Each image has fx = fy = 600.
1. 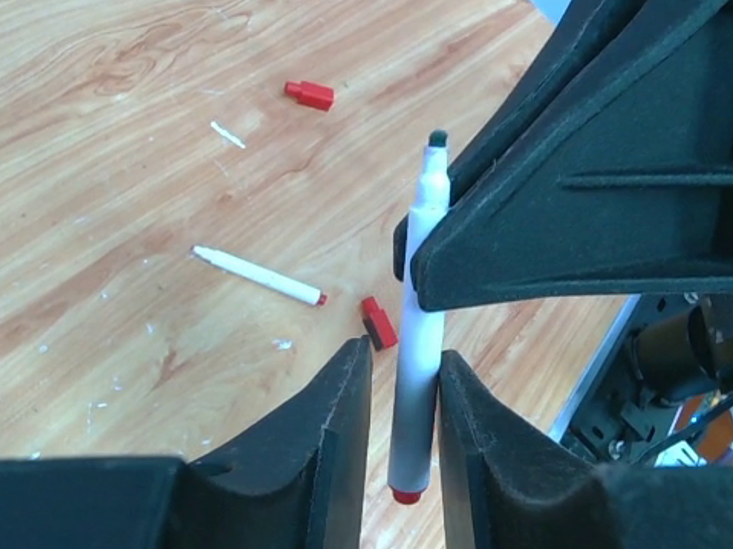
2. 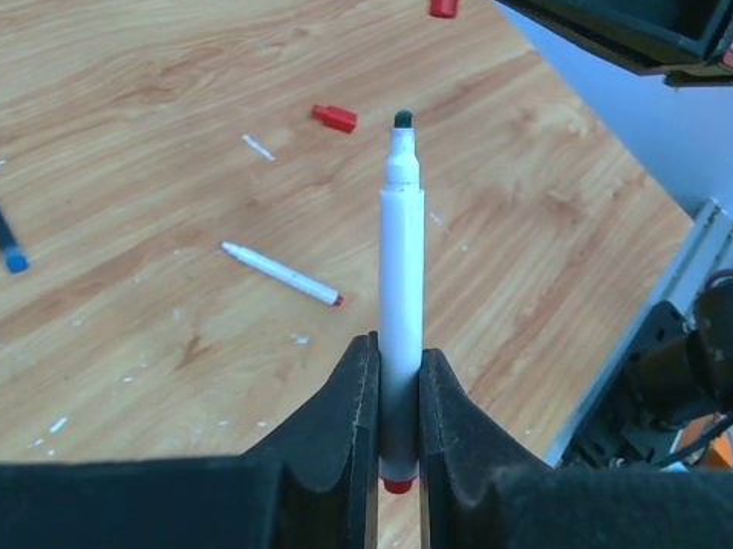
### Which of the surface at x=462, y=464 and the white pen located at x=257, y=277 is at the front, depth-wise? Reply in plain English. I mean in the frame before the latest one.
That's the surface at x=462, y=464.

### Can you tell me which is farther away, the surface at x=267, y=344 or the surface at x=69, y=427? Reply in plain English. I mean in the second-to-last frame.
The surface at x=267, y=344, it's more distant.

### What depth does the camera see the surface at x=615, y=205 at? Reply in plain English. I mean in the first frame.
Looks like 12.1 centimetres.

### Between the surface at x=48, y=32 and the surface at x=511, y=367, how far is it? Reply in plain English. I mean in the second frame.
approx 38.5 centimetres

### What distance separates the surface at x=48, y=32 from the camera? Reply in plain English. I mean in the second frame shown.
I'd say 39.7 centimetres.

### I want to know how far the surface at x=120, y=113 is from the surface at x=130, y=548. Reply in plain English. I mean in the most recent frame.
They're about 40.5 centimetres apart.

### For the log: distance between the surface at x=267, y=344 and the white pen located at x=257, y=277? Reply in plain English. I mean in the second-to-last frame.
It comes to 4.0 centimetres.

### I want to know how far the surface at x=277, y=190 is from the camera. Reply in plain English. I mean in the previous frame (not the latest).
Its depth is about 39.4 centimetres.

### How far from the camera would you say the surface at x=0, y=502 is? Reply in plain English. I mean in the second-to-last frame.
Somewhere near 3.4 centimetres.

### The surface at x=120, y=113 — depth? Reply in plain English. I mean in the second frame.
Depth: 39.2 centimetres.

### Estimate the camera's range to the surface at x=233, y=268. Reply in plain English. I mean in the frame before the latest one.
35.6 centimetres or so.

